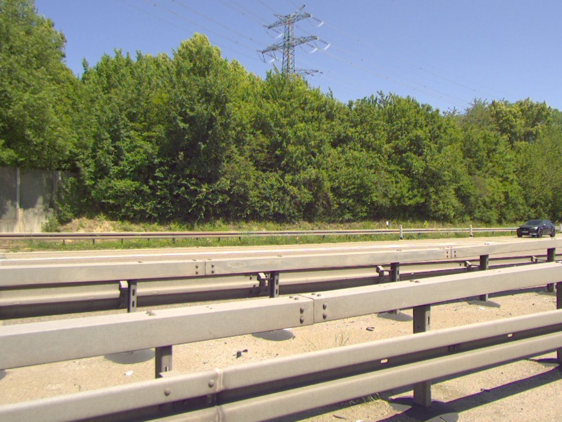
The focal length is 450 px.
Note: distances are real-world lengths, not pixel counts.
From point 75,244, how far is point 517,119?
2688 inches

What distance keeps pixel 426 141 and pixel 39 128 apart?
33623 mm

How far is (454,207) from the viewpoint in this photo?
47038 millimetres

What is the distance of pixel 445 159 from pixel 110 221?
30.7 meters

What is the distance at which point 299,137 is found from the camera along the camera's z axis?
3368 cm

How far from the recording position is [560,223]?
55.3m

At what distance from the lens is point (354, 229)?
3080 cm

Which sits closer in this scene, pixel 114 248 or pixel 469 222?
pixel 114 248

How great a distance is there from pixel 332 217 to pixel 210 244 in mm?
15588

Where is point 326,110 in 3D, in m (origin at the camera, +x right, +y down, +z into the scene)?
(3.82, -8.18, 38.36)

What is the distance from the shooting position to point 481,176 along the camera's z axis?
169 ft

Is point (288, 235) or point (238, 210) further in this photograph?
point (238, 210)

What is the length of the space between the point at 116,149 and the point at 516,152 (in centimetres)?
5543

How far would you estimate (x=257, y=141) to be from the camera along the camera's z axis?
32692 millimetres

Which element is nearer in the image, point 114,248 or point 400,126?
point 114,248

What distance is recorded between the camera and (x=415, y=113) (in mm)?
43736

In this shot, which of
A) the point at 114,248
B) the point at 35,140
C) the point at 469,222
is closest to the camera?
the point at 114,248

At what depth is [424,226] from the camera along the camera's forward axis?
119 feet

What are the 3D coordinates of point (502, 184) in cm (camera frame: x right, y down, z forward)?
(2569, -295, 5361)

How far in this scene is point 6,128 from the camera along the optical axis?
22.3 meters

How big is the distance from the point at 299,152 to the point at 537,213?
41606mm

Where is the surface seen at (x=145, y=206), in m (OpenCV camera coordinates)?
(-8.05, -0.24, 26.72)

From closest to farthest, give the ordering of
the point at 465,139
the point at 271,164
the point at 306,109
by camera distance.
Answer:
the point at 271,164 → the point at 306,109 → the point at 465,139
